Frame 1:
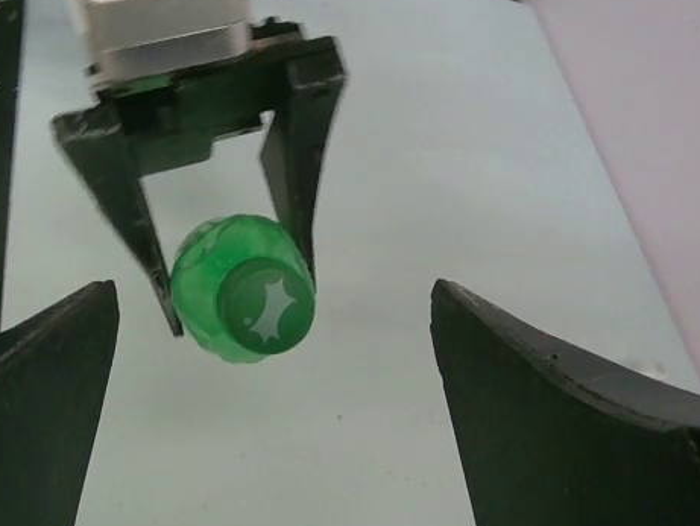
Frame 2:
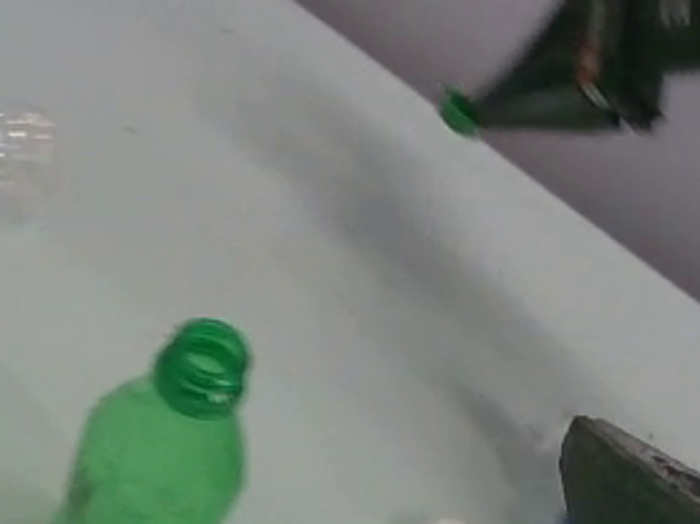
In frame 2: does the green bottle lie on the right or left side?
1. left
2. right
1.
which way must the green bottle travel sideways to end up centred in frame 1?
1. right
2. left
1.
